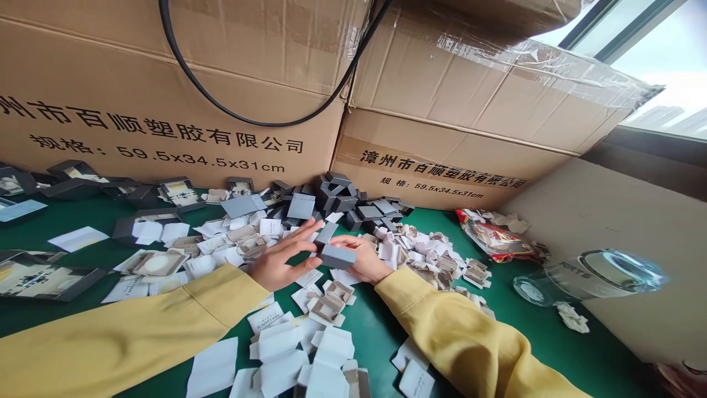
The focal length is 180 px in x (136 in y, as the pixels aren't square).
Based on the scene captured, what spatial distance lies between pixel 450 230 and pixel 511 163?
0.28 metres

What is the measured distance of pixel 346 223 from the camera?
431 mm

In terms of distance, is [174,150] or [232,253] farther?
[174,150]

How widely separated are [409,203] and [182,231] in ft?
1.73

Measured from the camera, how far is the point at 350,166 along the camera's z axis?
1.427 feet

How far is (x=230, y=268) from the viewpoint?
0.823 feet

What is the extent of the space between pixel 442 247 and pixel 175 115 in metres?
0.61

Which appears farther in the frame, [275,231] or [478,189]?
[478,189]

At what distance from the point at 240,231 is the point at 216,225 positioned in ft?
0.17

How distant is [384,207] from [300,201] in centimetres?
20.5

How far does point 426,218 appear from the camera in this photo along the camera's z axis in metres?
0.56

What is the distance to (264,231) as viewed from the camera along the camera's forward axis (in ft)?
1.05

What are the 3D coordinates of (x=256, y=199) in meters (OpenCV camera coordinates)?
(-0.199, -0.002, 0.362)

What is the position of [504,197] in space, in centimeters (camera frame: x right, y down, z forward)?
(47.2, -1.1, 55.2)

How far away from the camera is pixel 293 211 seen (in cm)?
34.1

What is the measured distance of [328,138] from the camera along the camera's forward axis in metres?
0.36

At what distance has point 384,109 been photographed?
320 millimetres

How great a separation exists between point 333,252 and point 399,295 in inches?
5.22

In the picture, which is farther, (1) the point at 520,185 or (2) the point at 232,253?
(1) the point at 520,185

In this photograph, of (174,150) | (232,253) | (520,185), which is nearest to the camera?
(232,253)

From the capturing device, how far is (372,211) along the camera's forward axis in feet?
1.37

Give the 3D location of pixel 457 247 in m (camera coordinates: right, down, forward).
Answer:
(0.288, 0.172, 0.486)

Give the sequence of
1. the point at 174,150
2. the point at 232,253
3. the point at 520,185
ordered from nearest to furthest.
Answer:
the point at 232,253
the point at 174,150
the point at 520,185
